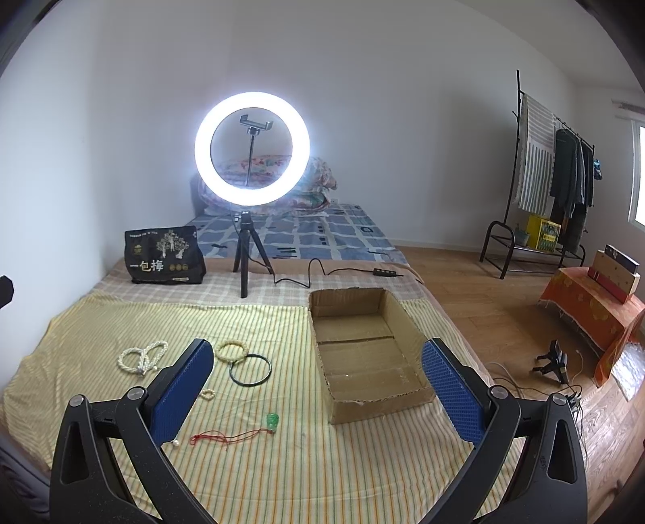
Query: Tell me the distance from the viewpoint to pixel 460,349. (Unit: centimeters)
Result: 42.2
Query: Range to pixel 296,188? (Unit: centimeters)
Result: 126.3
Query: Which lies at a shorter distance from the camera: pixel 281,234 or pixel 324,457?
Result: pixel 324,457
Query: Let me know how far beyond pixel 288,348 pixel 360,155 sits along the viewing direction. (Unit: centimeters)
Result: 122.0
